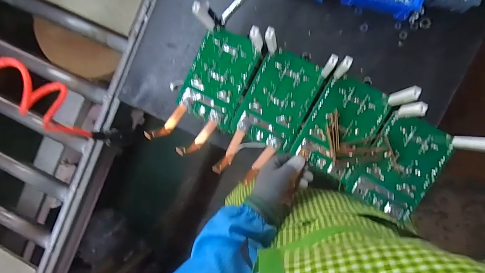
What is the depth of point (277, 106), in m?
0.490
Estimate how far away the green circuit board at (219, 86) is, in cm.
51.3
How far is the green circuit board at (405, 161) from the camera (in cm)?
46.3
